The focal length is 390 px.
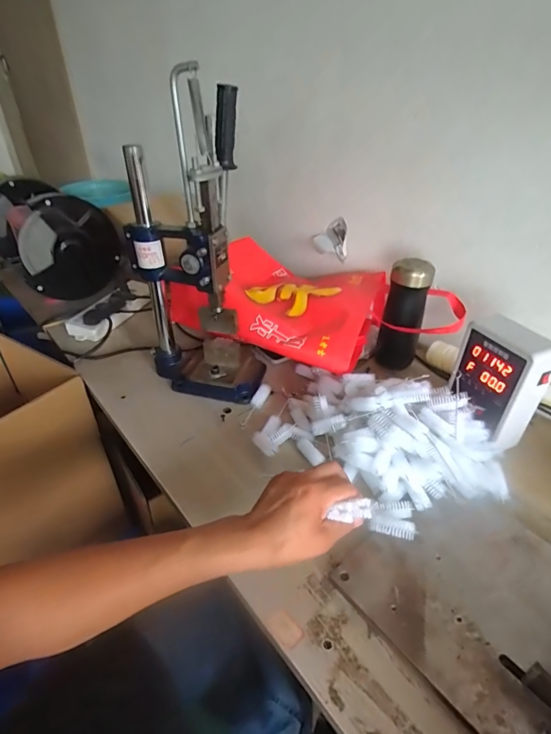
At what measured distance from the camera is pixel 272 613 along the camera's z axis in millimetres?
403

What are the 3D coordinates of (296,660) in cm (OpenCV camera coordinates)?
(2.0, 28.0, 37.7)

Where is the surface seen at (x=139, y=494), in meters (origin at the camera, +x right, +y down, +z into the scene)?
(-0.270, 0.255, 0.787)

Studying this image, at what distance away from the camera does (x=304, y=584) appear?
43.3 centimetres

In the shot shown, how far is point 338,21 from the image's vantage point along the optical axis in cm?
64.0

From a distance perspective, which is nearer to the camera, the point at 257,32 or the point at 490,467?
the point at 490,467

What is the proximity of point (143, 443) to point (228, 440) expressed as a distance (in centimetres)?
13.6

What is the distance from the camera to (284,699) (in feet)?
2.468

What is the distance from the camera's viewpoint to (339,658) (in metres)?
0.377

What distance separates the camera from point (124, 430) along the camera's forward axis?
649 mm

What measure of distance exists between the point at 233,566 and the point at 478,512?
0.313m

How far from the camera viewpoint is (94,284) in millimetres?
981

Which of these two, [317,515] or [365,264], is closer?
[317,515]

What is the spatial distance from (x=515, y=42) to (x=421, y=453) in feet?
1.844

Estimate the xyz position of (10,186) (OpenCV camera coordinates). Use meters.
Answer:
(-0.665, -0.453, 0.992)

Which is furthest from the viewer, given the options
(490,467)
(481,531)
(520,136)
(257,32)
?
(257,32)

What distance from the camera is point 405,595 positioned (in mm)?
413

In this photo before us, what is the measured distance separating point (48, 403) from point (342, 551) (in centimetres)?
52.6

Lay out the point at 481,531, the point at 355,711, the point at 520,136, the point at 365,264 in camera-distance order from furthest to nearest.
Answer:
the point at 365,264 → the point at 520,136 → the point at 481,531 → the point at 355,711

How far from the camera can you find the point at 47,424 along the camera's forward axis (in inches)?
26.70

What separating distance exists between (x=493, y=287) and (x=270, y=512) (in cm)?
60.8

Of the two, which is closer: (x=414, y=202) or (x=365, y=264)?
(x=414, y=202)
